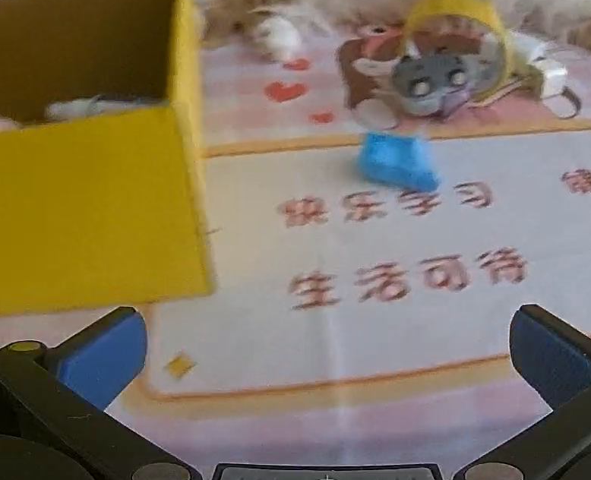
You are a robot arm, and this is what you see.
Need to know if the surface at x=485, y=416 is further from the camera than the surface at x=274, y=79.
No
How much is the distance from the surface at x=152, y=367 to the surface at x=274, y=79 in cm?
28.9 cm
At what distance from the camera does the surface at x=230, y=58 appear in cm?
50.2 cm
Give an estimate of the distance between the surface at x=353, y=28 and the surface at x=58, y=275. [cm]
40.0 cm
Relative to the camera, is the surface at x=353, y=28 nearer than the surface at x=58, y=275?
No
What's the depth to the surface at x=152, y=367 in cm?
27.1 cm
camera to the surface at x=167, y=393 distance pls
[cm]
26.1 cm
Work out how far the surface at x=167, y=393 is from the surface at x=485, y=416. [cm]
14.9 cm
